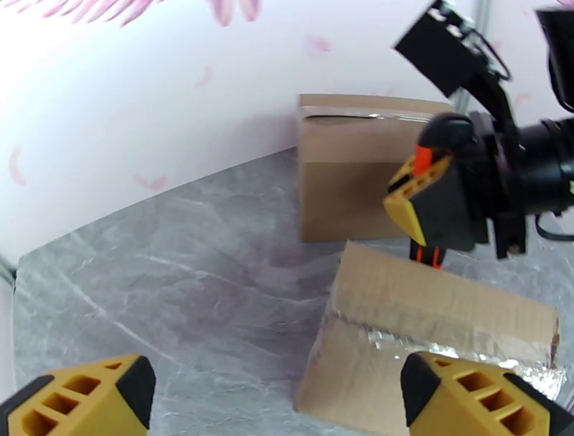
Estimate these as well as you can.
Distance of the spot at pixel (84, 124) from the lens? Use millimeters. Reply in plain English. The distance from the camera to the spot at pixel (84, 124) is 359 millimeters.
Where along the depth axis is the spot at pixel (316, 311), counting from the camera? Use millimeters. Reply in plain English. Measured from the camera, the spot at pixel (316, 311) is 373 millimeters away.
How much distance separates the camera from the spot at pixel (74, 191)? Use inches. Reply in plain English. The spot at pixel (74, 191) is at a depth of 16.7 inches.
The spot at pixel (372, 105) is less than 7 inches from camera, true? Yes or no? no
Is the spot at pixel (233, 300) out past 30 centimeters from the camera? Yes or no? yes
